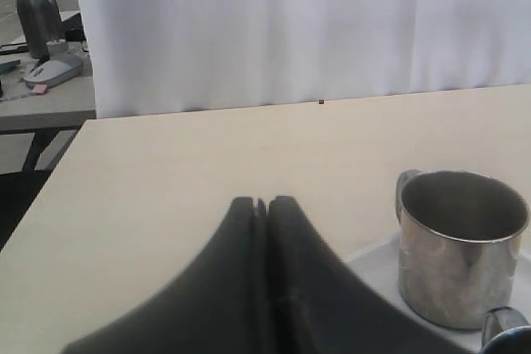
1. How far into the scene is the mug seen at [463, 220], counting from the camera? I need it in cm. Digits only.
37.9
2. What's your best estimate of how long the mug seen at [463, 220] is? I need it in cm. Digits only.
10.9
